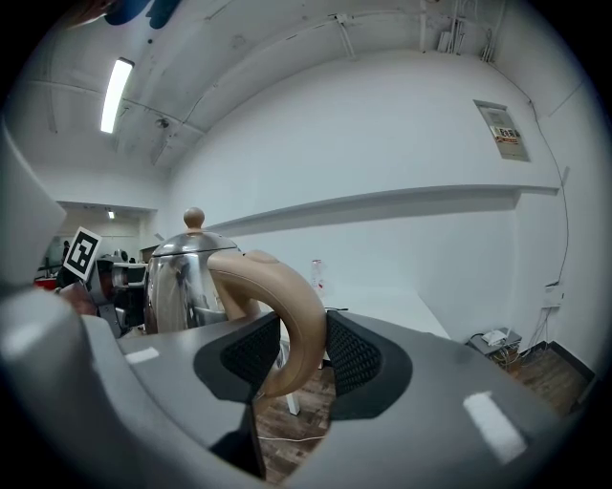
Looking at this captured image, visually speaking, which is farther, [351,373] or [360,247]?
[360,247]

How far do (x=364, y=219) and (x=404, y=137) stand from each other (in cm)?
63.3

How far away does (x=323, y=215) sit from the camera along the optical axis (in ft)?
3.666

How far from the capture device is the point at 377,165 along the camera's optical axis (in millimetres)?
797

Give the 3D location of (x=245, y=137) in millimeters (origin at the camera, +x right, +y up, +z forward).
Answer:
(-649, 1129, 1268)

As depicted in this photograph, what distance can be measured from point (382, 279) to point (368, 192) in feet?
2.001

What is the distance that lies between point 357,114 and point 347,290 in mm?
1342

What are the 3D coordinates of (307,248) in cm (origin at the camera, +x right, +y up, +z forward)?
(0.9, -4.9, 118.5)

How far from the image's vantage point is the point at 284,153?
1071mm

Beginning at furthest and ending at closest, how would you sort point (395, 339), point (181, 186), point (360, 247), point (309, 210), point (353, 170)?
point (181, 186) > point (309, 210) > point (360, 247) > point (353, 170) > point (395, 339)

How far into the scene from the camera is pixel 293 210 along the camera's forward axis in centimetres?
118.8

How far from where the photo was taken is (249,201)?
1231 millimetres

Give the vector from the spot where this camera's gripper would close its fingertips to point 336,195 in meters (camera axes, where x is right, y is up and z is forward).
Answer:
(0.203, 0.367, 0.807)

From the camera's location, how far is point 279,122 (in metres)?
1.090

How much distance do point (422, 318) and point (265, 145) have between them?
1.714m

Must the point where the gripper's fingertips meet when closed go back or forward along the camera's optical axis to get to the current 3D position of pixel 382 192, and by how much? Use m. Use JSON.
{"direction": "forward", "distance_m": 0.713}

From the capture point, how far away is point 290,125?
3.436 feet

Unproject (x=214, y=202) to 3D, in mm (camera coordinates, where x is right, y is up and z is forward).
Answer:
(-1052, 460, 1469)

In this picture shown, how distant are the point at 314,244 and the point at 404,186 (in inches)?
30.07

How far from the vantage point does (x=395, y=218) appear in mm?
902

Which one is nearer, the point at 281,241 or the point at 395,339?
the point at 395,339

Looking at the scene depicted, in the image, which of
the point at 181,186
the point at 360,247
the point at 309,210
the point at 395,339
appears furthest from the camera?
the point at 181,186

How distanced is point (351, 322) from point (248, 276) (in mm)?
75

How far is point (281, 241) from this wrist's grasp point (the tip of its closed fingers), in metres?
1.200

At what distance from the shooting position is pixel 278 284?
0.311ft

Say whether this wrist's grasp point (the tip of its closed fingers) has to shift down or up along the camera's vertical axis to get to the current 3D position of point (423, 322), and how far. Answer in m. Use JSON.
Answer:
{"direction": "down", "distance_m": 0.343}
